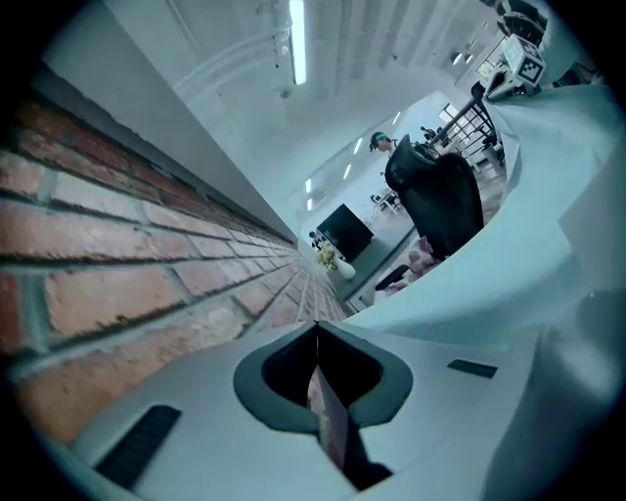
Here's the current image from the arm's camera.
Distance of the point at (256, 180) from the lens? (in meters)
2.299 m.
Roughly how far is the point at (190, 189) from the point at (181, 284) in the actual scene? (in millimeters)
340 mm.
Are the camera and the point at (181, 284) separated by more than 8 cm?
Yes.
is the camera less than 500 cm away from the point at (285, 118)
Yes.
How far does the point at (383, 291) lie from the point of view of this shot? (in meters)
0.766 m.
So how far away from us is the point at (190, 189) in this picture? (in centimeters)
31.1 cm.
